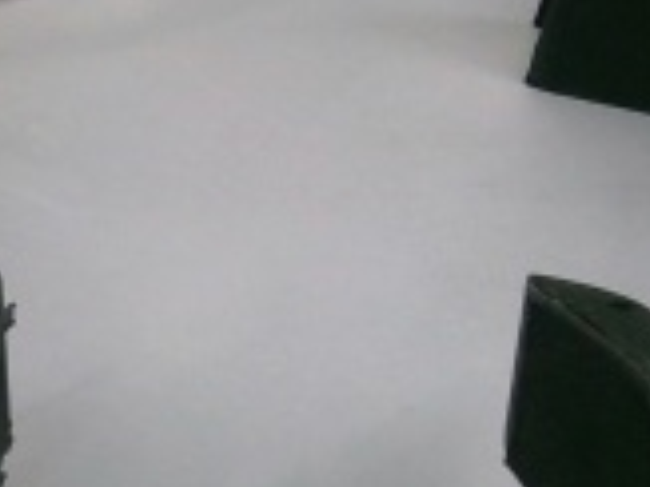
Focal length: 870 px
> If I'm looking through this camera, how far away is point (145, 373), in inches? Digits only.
7.1
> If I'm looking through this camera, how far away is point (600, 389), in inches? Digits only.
3.7
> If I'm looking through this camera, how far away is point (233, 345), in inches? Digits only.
7.9
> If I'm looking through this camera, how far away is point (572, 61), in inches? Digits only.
11.5
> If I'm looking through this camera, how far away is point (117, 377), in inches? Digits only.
7.0
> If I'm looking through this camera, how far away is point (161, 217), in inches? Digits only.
9.0
